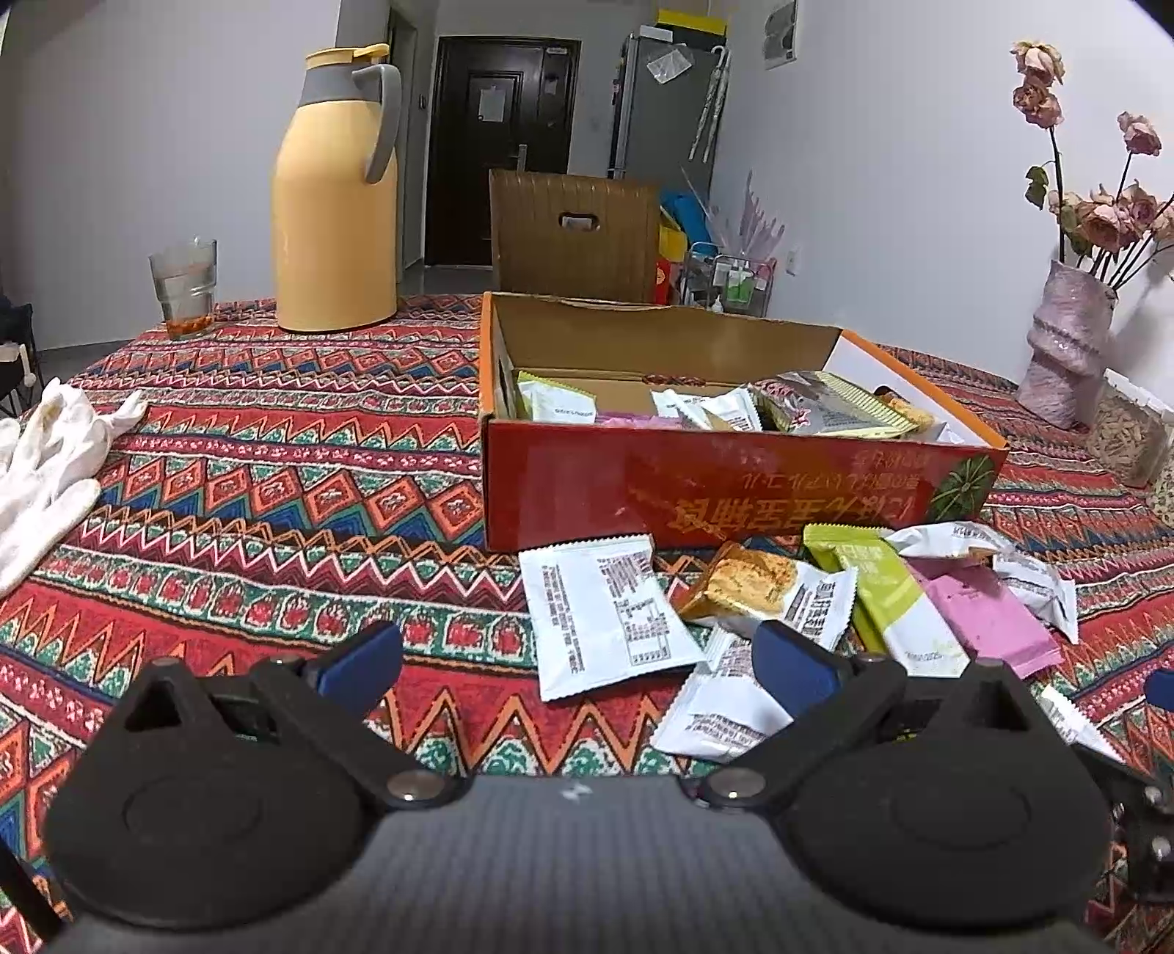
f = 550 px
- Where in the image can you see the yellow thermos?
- column 333, row 205
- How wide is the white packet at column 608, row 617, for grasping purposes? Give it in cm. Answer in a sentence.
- Measured across, the white packet at column 608, row 617 comes to 5.5 centimetres.
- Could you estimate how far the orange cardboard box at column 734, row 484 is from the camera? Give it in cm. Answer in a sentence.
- The orange cardboard box at column 734, row 484 lies at roughly 25.2 centimetres from the camera.
